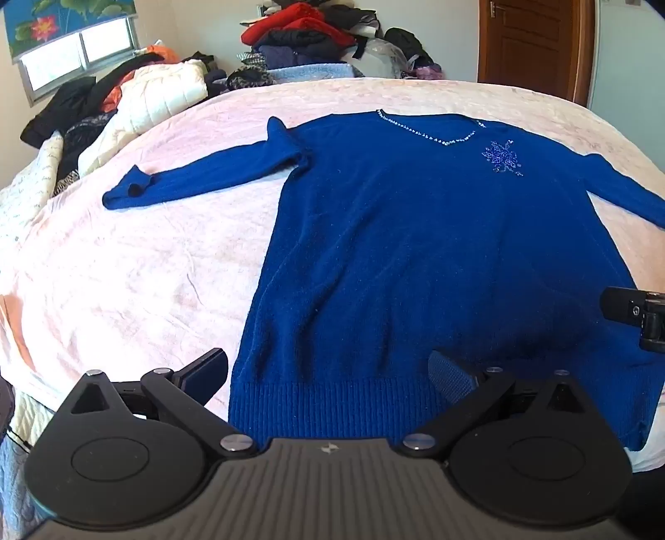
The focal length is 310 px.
### Depth of the spot at [425, 71] from the viewer? Answer in centimeters.
176.4

### Which one is closer up, the spot at [379, 311] or the spot at [473, 45]?
spot at [379, 311]

### Which one is closer to the lens, the spot at [151, 135] or the spot at [456, 200], in this image?
spot at [456, 200]

### Report the depth value at the spot at [470, 398]. Answer in centimeters.
7.5

### What's the camera's distance to the spot at [542, 319]? Answer in centimeters.
19.5

### distance from the spot at [542, 319] to the spot at [151, 135]? Answer in centimeters.
86.4

### Find the distance between the spot at [456, 200] and the spot at [473, 45]. Answer in centimeters.
246.0

